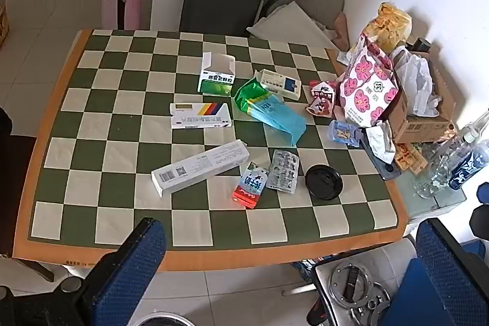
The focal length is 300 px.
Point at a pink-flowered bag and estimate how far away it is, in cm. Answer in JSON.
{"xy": [367, 83], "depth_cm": 81.5}
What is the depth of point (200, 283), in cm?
111.3
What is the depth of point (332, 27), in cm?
157.5
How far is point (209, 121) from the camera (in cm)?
72.3
